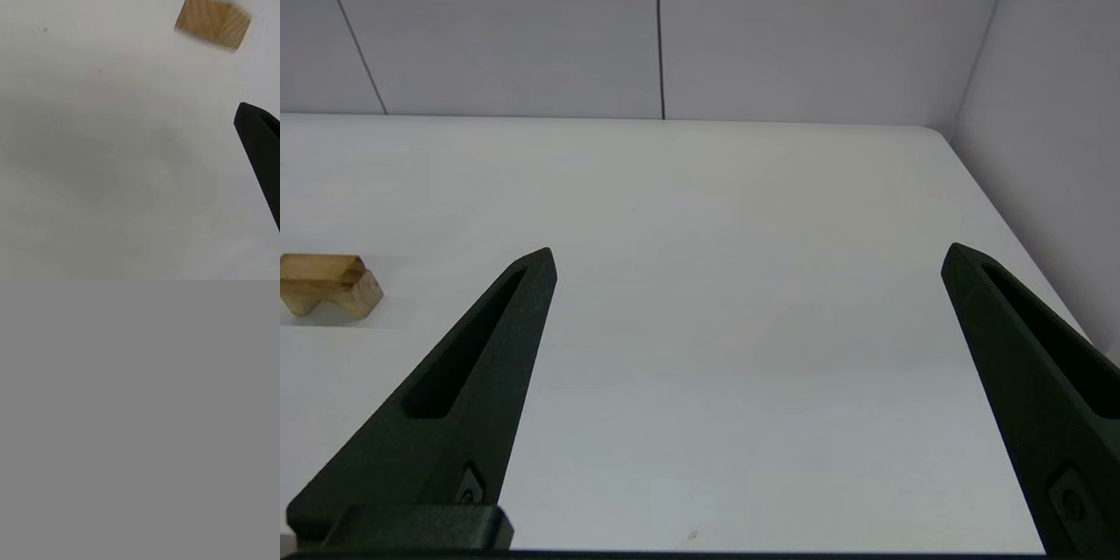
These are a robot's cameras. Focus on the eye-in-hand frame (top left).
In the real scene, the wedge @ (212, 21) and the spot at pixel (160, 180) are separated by 4.9 inches, point to point.
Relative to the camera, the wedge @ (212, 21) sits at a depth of 9.5 inches.
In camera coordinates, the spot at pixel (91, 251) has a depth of 11.4 inches.
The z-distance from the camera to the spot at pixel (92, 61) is 9.7 inches.
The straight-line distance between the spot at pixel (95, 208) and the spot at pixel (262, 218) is 5.3 inches.
